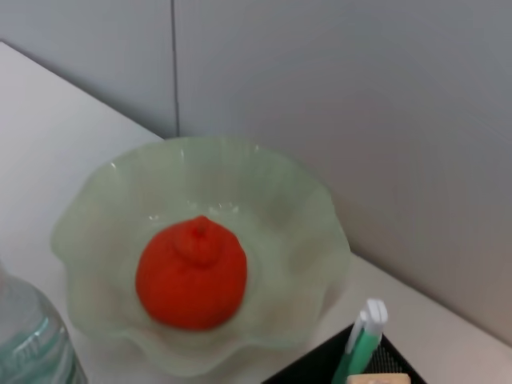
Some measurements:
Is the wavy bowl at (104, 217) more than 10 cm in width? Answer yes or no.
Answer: Yes.
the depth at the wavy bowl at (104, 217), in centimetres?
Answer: It's roughly 38.7 cm from the lens.
